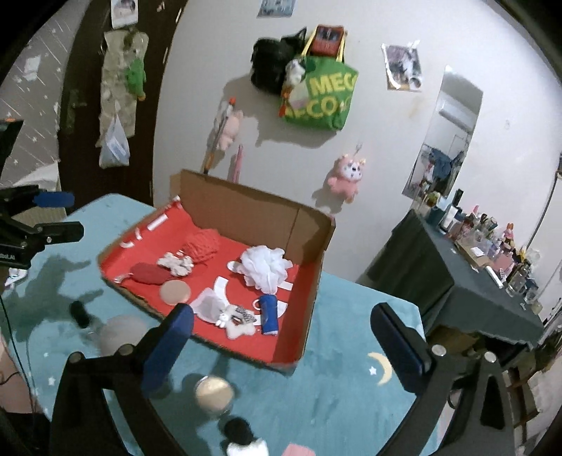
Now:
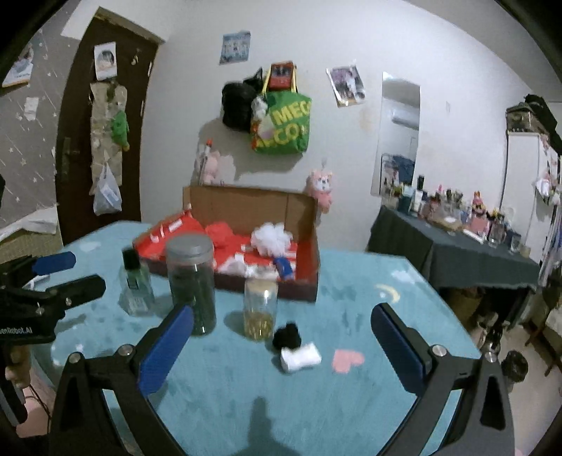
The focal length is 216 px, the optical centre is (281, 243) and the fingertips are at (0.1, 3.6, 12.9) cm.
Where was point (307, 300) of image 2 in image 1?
[282, 373]
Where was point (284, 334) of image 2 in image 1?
[235, 429]
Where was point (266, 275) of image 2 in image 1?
[243, 326]
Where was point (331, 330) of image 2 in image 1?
[295, 418]
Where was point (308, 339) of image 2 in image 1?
[262, 431]
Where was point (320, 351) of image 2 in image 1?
[271, 447]
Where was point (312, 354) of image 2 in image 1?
[260, 453]
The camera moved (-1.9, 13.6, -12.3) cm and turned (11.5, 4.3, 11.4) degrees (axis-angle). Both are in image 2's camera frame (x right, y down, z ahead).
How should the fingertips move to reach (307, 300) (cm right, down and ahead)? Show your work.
Same point in image 1: (282, 373)
Lens distortion: too large to triangulate
Estimated depth ~ 34.8 cm
Right of the camera ~ 4.3 cm
Down from the camera ~ 9.4 cm
Offset = (right, down, depth) - fingertips = (4.3, 9.4, 34.8) - (0.1, 3.6, 12.9) = (4.2, 5.8, 21.9) cm
Between the fingers? no
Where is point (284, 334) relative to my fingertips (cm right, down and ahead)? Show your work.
Same point in image 1: (235, 429)
Lens distortion: too large to triangulate
Estimated depth ~ 23.2 cm
Right of the camera ~ 0.4 cm
Down from the camera ~ 10.4 cm
Offset = (right, down, depth) - fingertips = (0.4, 10.4, 23.2) - (0.1, 3.6, 12.9) = (0.3, 6.8, 10.3) cm
Between the fingers? no
